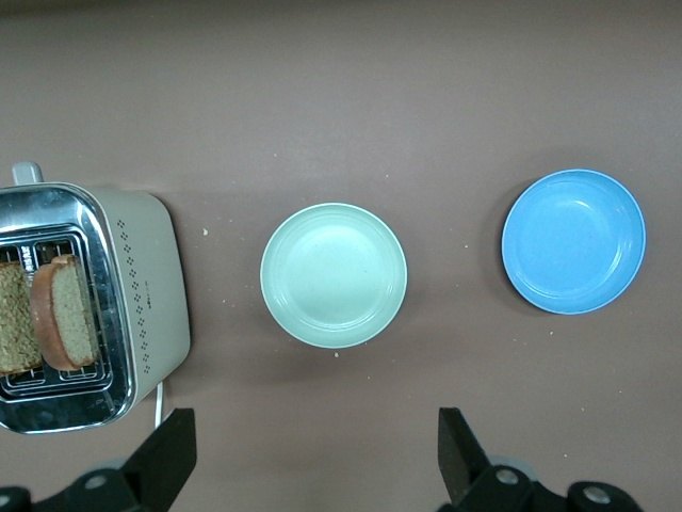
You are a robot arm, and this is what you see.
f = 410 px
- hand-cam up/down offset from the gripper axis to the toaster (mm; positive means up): +67
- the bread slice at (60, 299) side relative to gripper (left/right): left
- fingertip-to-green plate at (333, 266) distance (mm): 417
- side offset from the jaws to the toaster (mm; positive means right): -222
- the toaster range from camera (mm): 424
